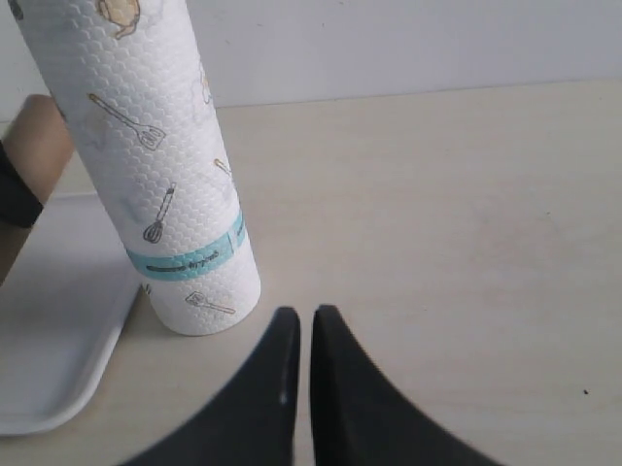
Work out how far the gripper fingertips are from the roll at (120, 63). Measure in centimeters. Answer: 17.1cm.
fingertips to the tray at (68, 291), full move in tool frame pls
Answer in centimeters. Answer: Left by 19.3cm, down by 12.6cm, forward by 24.8cm.
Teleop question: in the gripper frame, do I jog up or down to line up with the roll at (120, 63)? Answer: Up.
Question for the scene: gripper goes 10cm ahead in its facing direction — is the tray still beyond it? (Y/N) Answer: Y.
